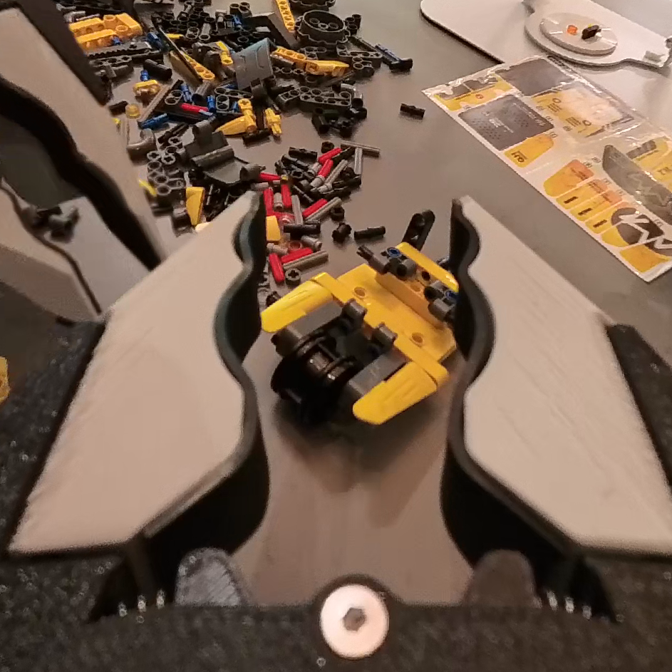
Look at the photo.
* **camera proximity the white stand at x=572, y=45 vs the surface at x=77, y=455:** The surface at x=77, y=455.
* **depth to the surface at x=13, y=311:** 0.245 m.
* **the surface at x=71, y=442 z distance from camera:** 0.077 m.
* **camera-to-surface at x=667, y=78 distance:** 0.407 m.
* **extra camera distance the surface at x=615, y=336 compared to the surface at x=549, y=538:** 0.022 m.
